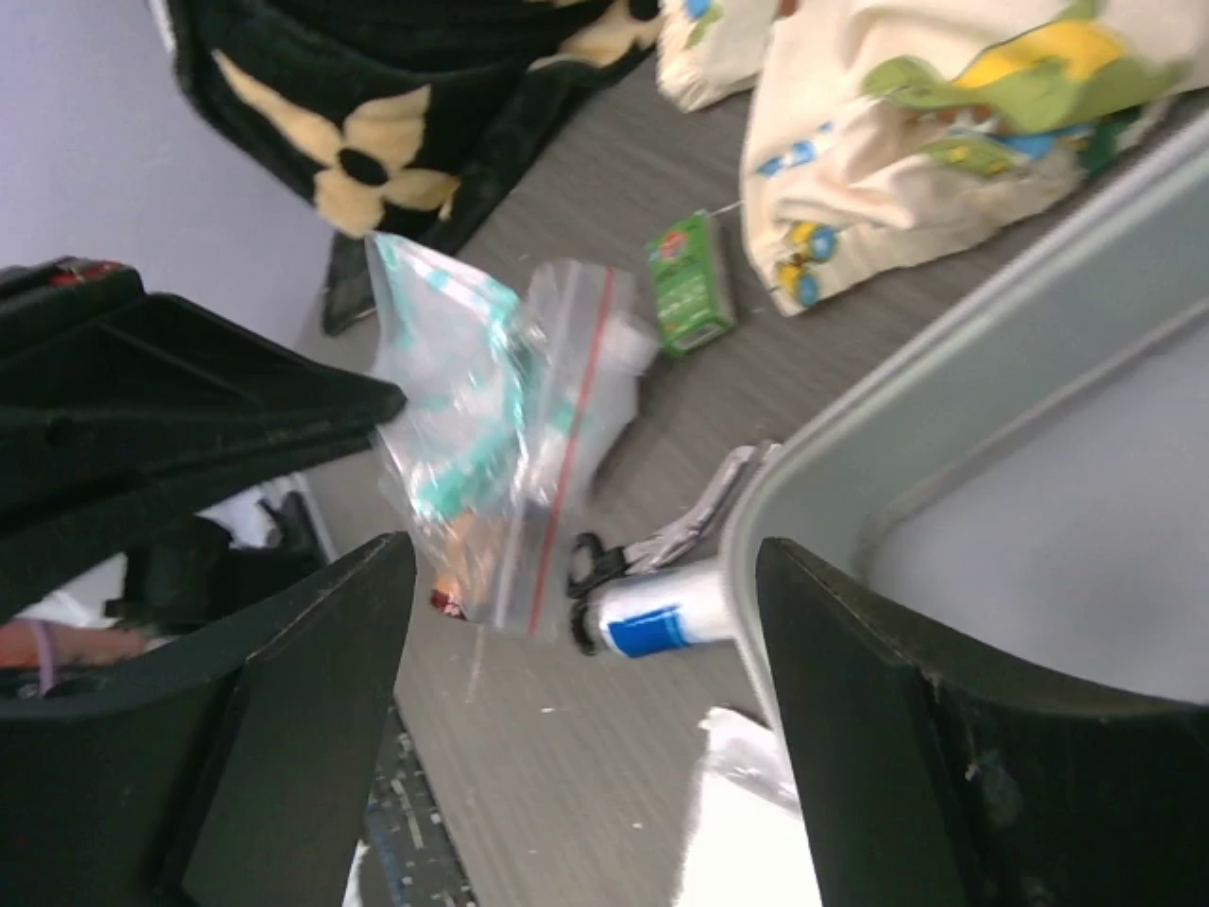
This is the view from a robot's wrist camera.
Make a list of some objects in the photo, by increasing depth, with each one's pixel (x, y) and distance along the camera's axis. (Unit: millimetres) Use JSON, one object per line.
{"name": "white plastic packet", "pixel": [456, 341], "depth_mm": 194}
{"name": "cream patterned cloth", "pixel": [883, 135], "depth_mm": 231}
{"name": "gray plastic bin", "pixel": [1028, 477], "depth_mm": 237}
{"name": "white plastic packet", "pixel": [747, 843], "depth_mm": 280}
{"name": "green small box", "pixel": [694, 307], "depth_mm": 339}
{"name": "metal scissors", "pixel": [677, 537], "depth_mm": 344}
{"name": "black floral towel", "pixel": [410, 118], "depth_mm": 447}

